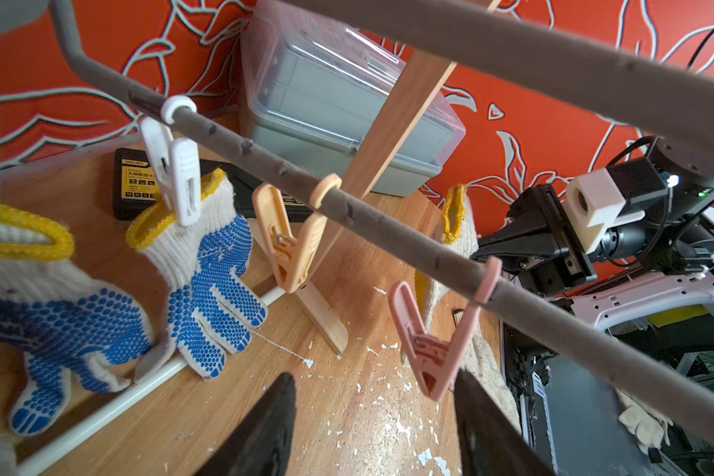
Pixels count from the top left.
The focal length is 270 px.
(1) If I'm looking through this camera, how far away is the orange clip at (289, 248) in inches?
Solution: It's 5.6 in away.
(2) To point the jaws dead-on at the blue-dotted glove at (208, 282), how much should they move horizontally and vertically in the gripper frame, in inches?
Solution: Move 5.9 in left and 2.4 in down.
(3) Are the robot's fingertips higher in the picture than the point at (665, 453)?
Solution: Yes.
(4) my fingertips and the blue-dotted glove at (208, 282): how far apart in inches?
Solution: My estimate: 8.3 in.
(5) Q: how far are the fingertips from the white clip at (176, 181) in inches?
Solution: Roughly 5.3 in.
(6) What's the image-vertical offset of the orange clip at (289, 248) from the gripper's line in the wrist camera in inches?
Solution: I'd say 0.7 in up.
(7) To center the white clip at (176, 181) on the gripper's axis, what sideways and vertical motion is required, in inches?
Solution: Move 4.0 in left and 1.8 in up.
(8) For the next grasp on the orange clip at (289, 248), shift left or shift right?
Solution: Pretty sure it's left.
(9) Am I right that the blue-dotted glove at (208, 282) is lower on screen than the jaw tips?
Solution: No.
